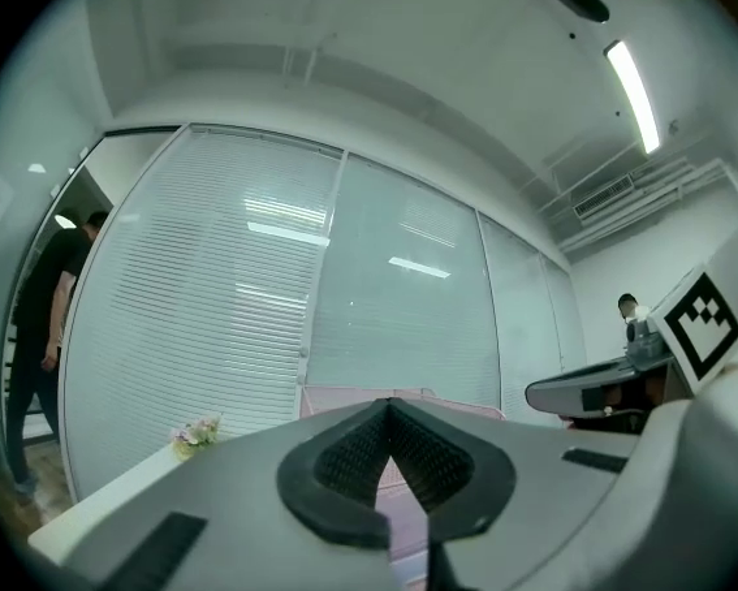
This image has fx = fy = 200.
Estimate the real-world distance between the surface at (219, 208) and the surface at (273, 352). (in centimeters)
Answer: About 67.1 centimeters.
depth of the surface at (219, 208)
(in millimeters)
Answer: About 725 millimeters.
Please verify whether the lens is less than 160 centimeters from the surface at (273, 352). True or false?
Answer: True.
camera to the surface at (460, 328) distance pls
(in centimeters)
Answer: About 94.9 centimeters.
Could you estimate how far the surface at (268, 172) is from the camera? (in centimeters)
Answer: About 86.5 centimeters.
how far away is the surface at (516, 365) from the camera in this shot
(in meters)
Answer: About 1.021 meters.
